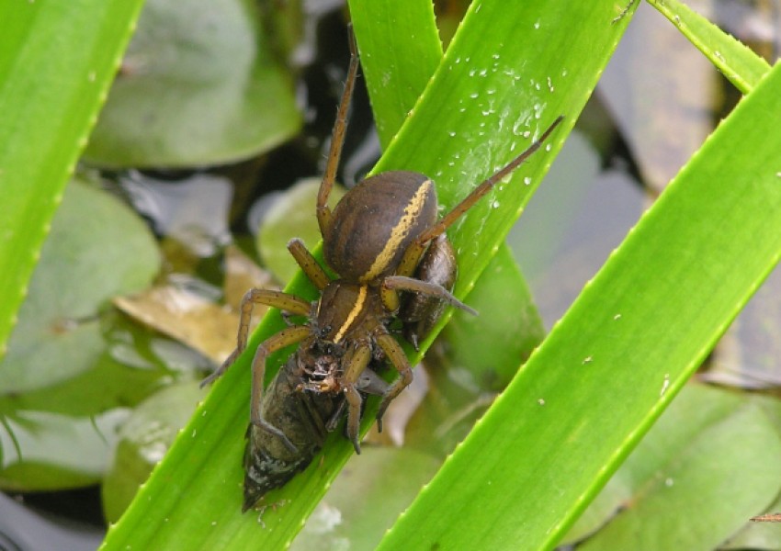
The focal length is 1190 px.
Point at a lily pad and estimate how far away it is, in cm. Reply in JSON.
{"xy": [146, 444], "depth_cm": 13.3}
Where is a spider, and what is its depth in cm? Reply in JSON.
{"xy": [365, 275], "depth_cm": 11.6}
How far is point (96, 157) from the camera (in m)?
0.150
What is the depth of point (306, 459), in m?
0.112
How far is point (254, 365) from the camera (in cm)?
11.0
